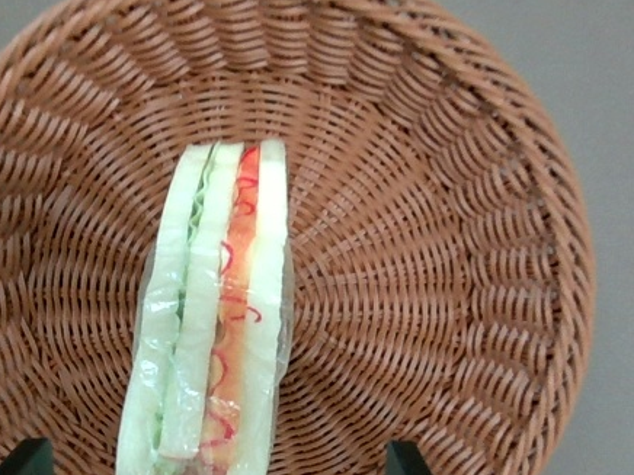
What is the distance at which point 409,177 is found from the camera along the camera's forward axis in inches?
10.91

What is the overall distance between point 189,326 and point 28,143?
120mm

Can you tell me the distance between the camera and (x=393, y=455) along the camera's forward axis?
13.7 cm

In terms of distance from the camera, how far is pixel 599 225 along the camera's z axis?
30.3 centimetres

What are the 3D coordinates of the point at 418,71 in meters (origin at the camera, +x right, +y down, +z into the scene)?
(0.041, -0.068, 0.242)

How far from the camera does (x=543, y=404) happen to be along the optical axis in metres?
0.246

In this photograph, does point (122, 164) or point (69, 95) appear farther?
point (122, 164)

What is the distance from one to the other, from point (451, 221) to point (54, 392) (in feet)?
0.717

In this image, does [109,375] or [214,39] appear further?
[109,375]

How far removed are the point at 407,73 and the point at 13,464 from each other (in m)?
0.205

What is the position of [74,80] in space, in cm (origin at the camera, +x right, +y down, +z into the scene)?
(-10.3, -6.7, 23.6)

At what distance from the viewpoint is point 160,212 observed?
26.5 centimetres

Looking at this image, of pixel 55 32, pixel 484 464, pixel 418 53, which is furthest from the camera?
pixel 484 464

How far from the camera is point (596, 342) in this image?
30.9cm

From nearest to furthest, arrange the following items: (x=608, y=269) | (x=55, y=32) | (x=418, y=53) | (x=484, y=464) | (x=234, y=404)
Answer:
(x=234, y=404) → (x=55, y=32) → (x=418, y=53) → (x=484, y=464) → (x=608, y=269)

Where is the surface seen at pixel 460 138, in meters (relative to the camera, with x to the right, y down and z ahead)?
(0.062, -0.043, 0.258)

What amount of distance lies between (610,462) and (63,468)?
290mm

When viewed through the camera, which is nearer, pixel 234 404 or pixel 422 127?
pixel 234 404

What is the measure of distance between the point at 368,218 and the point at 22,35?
0.549 ft

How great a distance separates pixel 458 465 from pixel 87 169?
22.6cm

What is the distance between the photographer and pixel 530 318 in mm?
257

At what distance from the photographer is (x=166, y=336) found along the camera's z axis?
0.616 ft

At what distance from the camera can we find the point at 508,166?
0.811 feet
